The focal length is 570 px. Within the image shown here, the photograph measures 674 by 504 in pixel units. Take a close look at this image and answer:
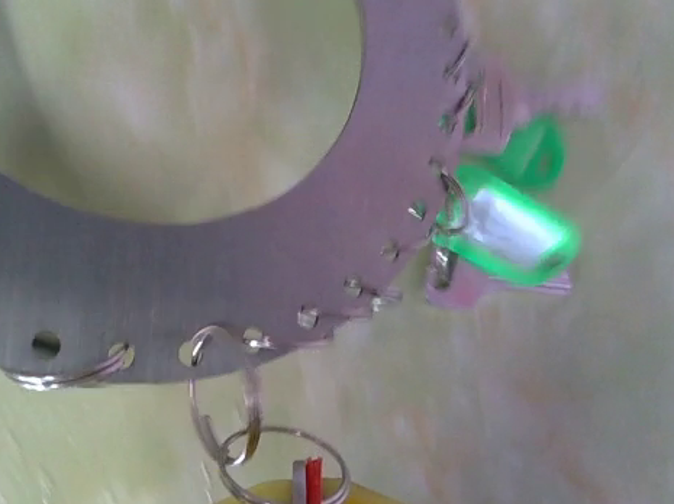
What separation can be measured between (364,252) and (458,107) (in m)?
0.047

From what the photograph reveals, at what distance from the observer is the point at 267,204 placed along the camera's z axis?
0.133m

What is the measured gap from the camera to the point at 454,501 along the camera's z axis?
169mm

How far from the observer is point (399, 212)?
0.474 ft

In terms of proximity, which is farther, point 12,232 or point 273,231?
point 273,231

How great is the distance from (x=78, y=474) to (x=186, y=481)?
26mm

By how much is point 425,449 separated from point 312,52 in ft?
0.372

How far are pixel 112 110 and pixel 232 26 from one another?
0.035 meters

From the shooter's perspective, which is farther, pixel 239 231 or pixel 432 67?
pixel 432 67

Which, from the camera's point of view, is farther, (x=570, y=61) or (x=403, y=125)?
(x=570, y=61)

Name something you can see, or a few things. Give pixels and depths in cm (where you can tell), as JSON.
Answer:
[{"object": "green key", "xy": [510, 220], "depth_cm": 14.4}, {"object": "keyring", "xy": [250, 425]}]

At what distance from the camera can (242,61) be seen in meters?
0.135

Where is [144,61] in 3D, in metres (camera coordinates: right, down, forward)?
(-0.044, -0.043, 0.127)

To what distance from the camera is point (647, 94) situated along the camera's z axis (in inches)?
7.29

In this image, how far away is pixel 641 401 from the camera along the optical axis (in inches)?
7.69

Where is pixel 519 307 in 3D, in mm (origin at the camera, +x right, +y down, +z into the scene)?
(54, 17, 172)

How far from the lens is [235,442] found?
0.461 ft

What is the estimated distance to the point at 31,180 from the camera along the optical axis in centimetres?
11.9
